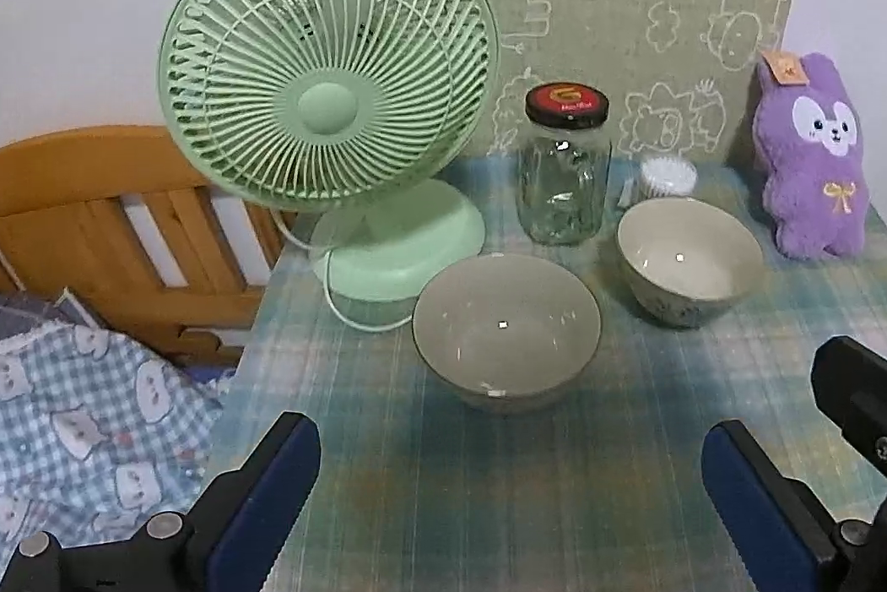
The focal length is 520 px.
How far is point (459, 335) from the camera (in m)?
0.37
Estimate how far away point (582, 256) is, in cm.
48.6
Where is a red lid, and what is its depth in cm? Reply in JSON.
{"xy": [567, 103], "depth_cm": 41.5}
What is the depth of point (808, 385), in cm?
37.3
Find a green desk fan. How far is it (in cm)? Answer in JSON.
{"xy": [334, 92], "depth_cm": 26.3}
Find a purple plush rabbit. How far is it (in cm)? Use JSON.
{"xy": [815, 160], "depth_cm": 44.5}
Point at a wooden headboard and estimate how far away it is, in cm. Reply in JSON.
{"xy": [81, 210], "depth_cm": 56.1}
